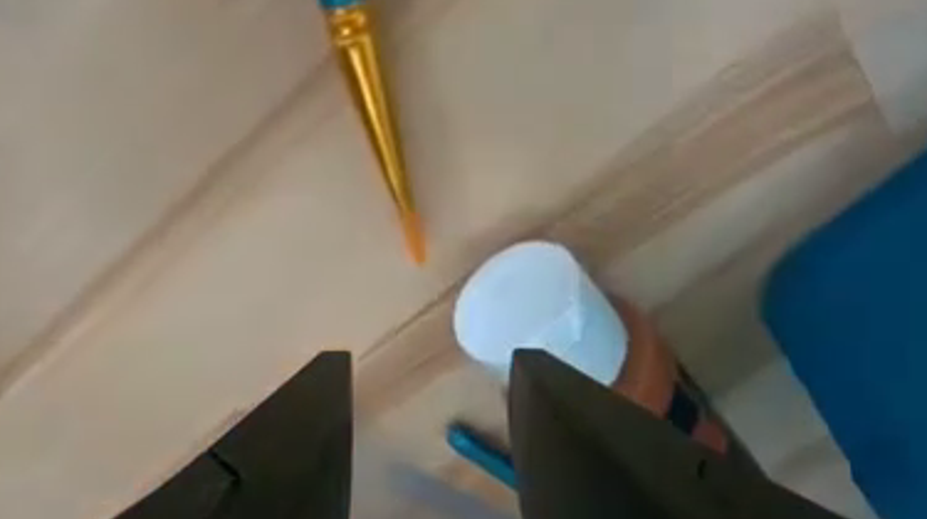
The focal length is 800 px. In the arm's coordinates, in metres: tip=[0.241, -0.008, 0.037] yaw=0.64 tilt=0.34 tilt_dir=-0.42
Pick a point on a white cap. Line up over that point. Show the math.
White cap: at (530, 307)
Spot straight below the gripper: (371, 182)
Offset right in the image ≈ 0.027 m
Offset up in the image ≈ -0.019 m
Image right, in the arm's axes = (cos(yaw), sin(yaw)) = (cos(0.64), sin(0.64)) = (0.802, 0.597)
Image up, in the arm's axes = (-sin(yaw), cos(yaw)) = (-0.597, 0.802)
Move = offset right × image right + offset up × image up = 0.027 × (0.802, 0.597) + (-0.019) × (-0.597, 0.802) = (0.033, 0.001) m
New position = tip + move = (0.241, -0.008) + (0.033, 0.001) = (0.274, -0.007) m
Distance to move = √(0.033² + 0.001²) = 0.033 m
Lined up before the move (within 0.02 m)? 0.033 ≥ 0.02, so no
